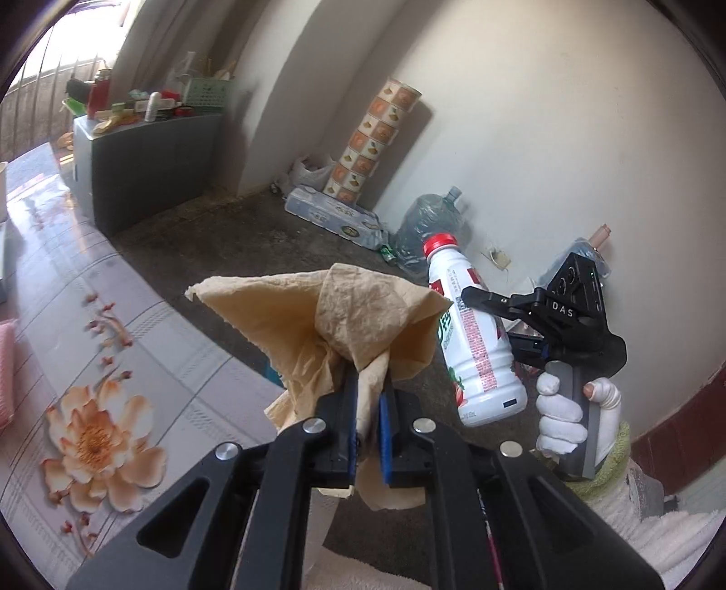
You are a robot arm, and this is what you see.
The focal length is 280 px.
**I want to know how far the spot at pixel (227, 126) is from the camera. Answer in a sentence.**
In this image, the depth of the spot at pixel (227, 126) is roughly 96.4 centimetres.

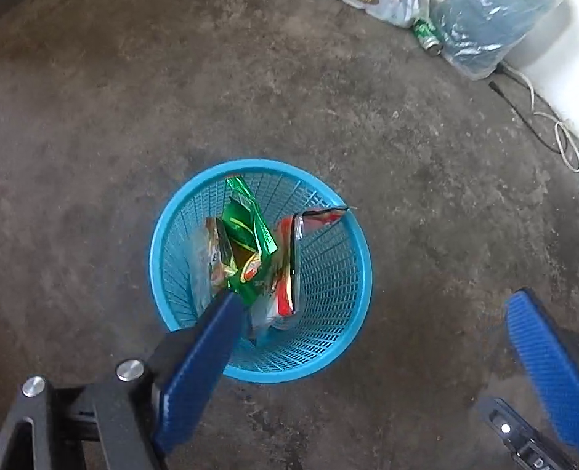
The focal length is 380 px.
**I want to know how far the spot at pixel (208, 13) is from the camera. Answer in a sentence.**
In this image, the depth of the spot at pixel (208, 13) is roughly 74.6 centimetres.

